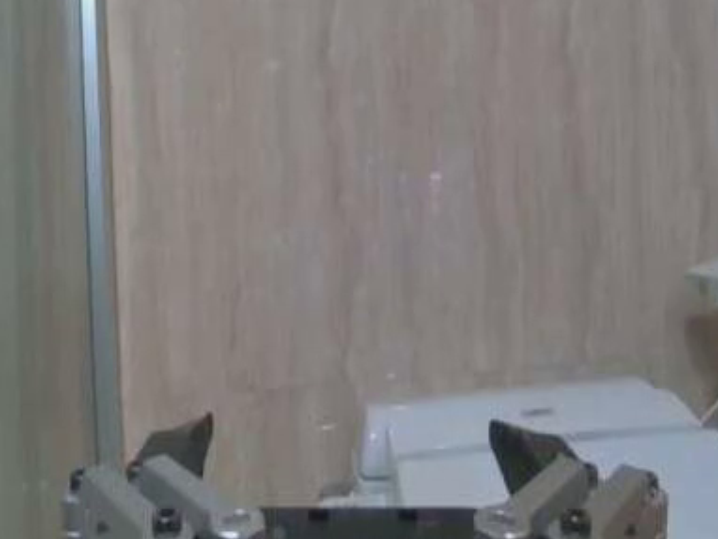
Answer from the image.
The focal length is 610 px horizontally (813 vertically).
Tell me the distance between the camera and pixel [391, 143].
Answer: Roughly 956 mm.
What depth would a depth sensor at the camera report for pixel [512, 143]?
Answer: Roughly 987 mm.
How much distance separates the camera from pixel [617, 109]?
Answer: Roughly 1017 mm.
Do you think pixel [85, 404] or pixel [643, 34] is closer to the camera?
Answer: Pixel [85, 404].
